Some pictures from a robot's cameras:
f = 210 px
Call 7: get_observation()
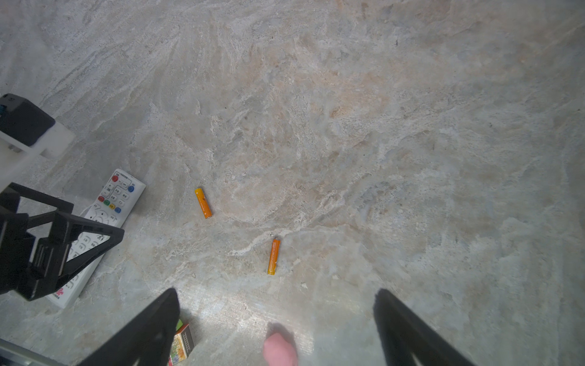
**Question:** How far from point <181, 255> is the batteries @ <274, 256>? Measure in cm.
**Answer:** 13.3 centimetres

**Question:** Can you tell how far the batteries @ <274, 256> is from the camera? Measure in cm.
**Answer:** Roughly 27.5 centimetres.

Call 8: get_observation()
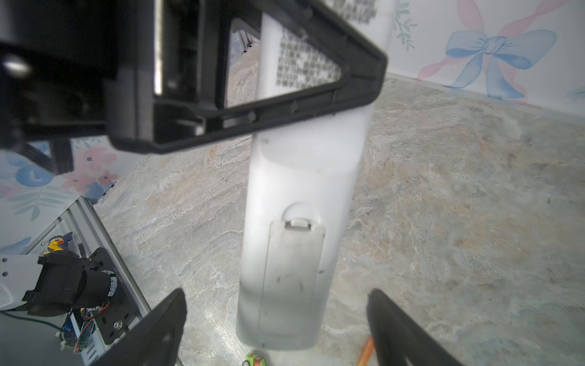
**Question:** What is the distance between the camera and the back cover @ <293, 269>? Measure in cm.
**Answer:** About 9.6 centimetres from the camera.

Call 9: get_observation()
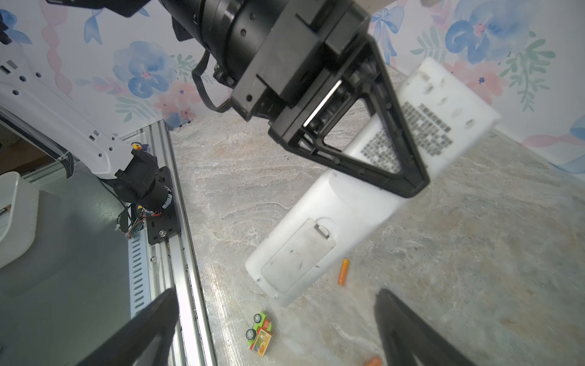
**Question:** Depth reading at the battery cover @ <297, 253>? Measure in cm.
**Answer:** Roughly 14.7 centimetres from the viewpoint.

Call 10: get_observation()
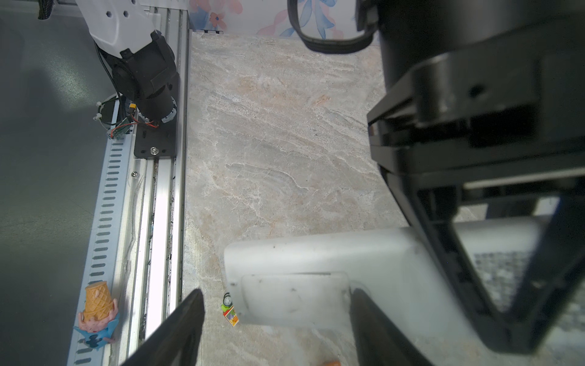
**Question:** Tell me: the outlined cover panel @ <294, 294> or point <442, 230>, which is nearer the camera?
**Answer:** Looks like point <442, 230>.

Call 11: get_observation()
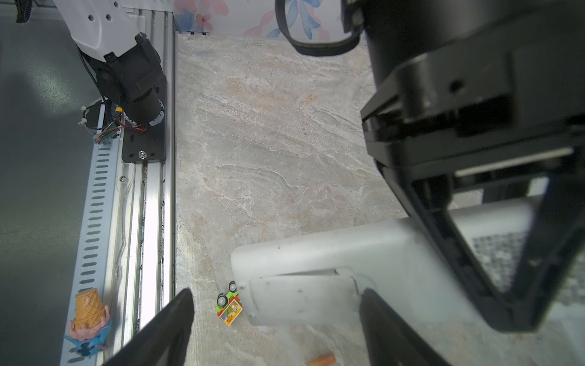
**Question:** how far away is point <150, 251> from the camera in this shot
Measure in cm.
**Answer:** It's about 32.7 centimetres away.

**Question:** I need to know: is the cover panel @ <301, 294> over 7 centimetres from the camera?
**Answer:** yes

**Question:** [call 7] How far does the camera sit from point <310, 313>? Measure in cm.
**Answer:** Looks like 26.8 centimetres.

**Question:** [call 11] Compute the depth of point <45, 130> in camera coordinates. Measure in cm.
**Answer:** 36.6 centimetres, roughly.

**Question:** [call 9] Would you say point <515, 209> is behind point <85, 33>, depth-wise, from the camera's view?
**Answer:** no

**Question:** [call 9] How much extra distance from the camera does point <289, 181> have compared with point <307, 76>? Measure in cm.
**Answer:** 38.4 centimetres more distance.

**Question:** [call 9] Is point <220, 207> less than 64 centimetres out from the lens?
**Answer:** yes

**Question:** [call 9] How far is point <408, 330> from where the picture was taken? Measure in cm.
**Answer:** Depth: 7.2 centimetres.

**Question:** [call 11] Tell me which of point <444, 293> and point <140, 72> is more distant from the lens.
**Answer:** It's point <140, 72>.

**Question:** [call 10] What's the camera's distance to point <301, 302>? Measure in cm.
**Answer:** I'd say 10.8 centimetres.

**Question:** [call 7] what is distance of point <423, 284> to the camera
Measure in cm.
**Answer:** Maybe 26.2 centimetres.

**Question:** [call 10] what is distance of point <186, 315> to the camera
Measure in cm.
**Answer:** About 7.2 centimetres from the camera.

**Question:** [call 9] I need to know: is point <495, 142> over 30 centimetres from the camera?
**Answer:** yes

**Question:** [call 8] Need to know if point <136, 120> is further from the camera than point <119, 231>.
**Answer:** no

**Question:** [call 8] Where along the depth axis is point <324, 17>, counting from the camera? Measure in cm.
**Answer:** 6.5 centimetres.

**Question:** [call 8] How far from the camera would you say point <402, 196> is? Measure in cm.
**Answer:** Somewhere near 37.1 centimetres.

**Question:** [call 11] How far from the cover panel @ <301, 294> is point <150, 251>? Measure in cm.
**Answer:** Just about 30.8 centimetres.

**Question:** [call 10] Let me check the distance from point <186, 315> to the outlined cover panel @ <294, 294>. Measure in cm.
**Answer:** About 5.6 centimetres, straight-line.

